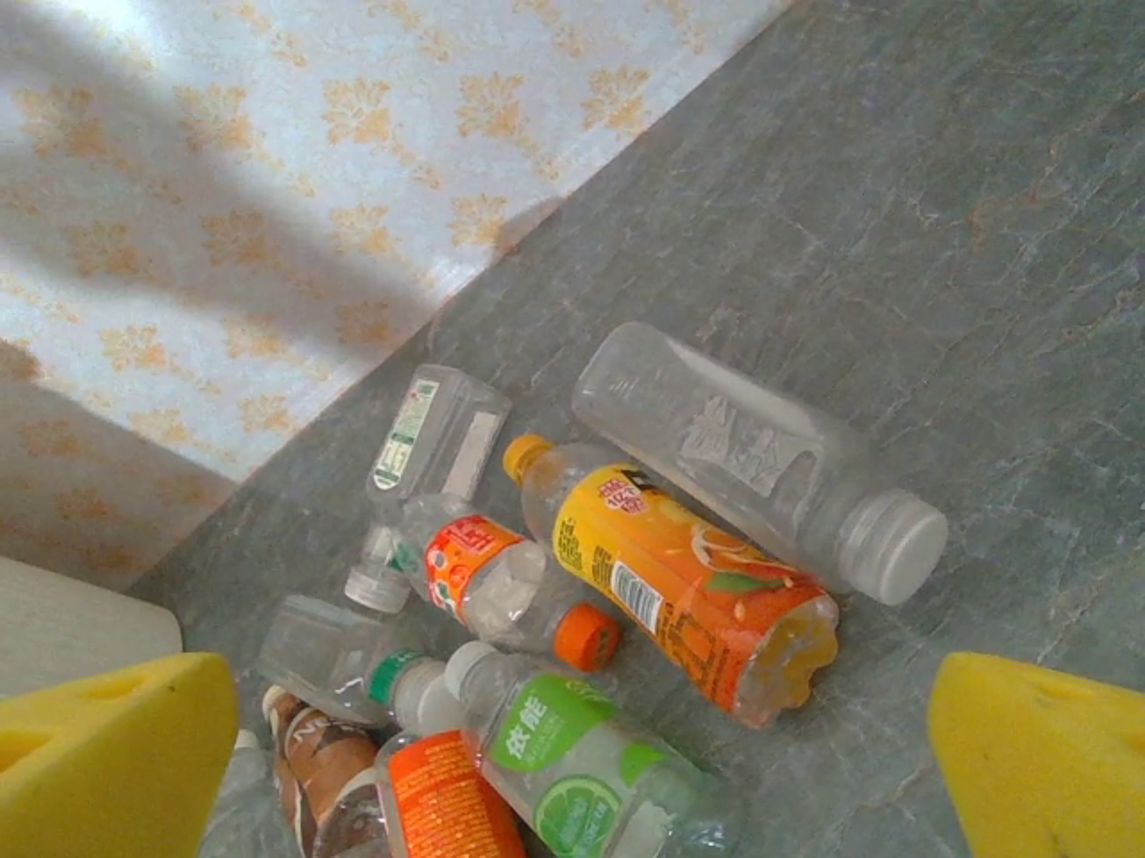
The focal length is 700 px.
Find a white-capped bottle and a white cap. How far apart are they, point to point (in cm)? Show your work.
White-capped bottle: at (777, 465), depth ≈ 25.2 cm
White cap: at (474, 651), depth ≈ 36.7 cm
Difference in the image plane ≈ 16.4 cm
Depth difference = 36.7 - 25.2 = 11.5 cm
Distance = √(difference in the image plane² + depth difference²) = √(16.4² + 11.5²) = 20.0 cm
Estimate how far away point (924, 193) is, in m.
0.367
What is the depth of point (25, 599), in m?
0.555
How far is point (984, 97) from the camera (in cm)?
37.0
